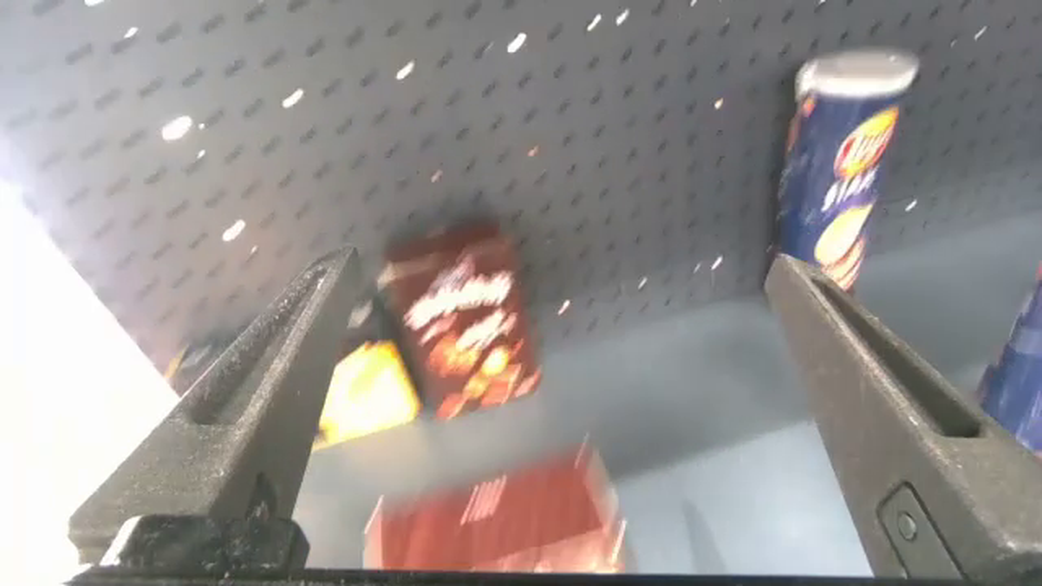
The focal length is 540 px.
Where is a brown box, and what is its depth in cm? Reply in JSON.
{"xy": [450, 274], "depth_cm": 36.0}
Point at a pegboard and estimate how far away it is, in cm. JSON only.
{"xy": [245, 132], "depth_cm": 32.6}
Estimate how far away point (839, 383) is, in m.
0.095
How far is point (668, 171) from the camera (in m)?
0.418
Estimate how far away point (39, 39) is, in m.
0.283
